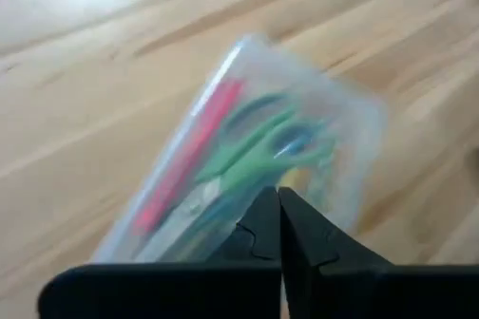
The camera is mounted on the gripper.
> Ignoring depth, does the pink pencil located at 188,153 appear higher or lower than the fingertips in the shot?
Higher
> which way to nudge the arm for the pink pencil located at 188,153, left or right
Left
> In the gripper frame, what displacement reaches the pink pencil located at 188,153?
5.9 centimetres to the left, 2.5 centimetres down and 12.0 centimetres forward
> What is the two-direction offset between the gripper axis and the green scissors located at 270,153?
0.3 centimetres to the right and 3.1 centimetres down
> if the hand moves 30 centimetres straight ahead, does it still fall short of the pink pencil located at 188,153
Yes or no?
No
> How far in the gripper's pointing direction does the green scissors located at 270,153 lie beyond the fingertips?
13.4 centimetres
